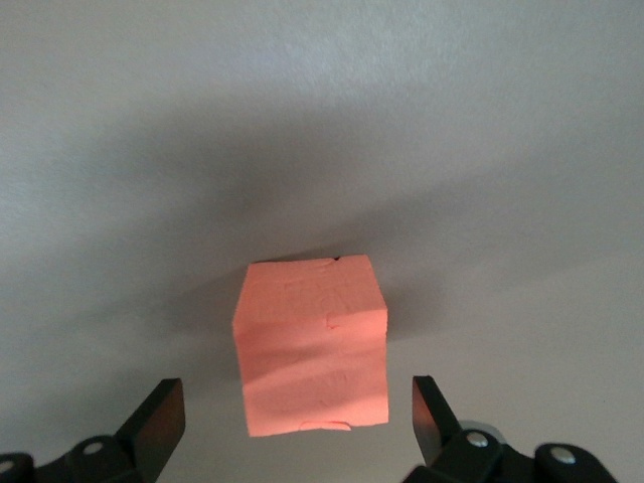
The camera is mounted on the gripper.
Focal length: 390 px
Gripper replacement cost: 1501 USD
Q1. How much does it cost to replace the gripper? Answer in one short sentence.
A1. Replacing the gripper costs 1501 USD.

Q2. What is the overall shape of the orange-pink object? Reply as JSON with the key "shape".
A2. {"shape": "cube"}

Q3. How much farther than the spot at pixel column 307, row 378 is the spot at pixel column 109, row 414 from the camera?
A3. 7.5 centimetres.

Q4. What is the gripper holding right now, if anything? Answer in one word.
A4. Nothing

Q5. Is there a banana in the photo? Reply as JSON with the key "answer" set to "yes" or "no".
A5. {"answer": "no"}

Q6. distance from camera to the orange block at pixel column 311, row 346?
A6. 16.2 centimetres.

